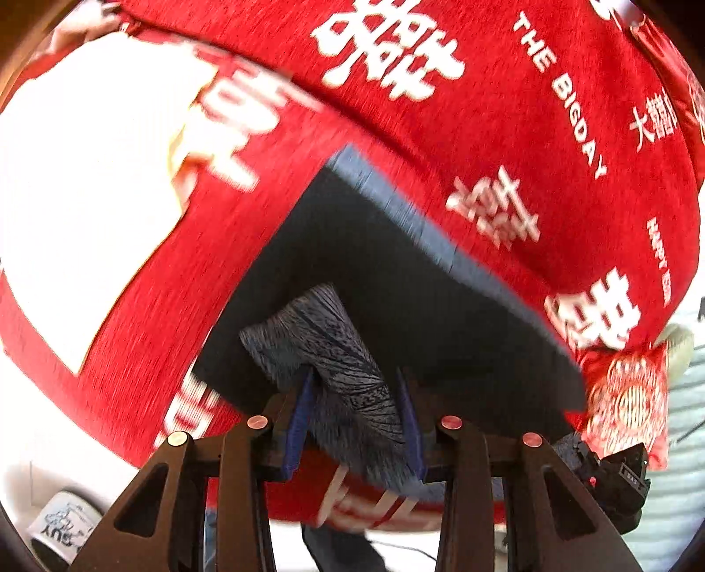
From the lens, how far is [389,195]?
30.2cm

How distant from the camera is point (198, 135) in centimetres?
19.6

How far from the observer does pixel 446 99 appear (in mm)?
284

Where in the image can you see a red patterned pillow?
[626, 396]

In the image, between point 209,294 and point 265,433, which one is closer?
point 265,433

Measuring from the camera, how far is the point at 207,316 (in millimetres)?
176

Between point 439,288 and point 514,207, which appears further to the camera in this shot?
point 514,207

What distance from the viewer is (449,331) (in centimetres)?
30.0

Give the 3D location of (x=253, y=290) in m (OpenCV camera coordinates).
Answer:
(-0.076, -0.007, 0.194)

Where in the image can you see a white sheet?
[79,185]

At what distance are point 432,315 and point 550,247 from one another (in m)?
0.323

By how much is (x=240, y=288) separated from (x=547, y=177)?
463mm

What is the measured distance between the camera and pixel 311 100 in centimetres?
30.4

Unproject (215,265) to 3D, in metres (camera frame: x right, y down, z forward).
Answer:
(-0.106, -0.026, 0.187)

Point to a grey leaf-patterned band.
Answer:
[335,361]

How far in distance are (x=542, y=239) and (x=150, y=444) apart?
1.961 feet

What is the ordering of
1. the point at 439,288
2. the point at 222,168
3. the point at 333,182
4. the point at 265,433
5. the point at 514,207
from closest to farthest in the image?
the point at 265,433 < the point at 222,168 < the point at 333,182 < the point at 439,288 < the point at 514,207

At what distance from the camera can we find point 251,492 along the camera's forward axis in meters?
0.048

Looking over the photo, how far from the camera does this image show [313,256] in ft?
0.741

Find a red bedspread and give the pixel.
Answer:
[397,110]

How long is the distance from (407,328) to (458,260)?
0.502 feet
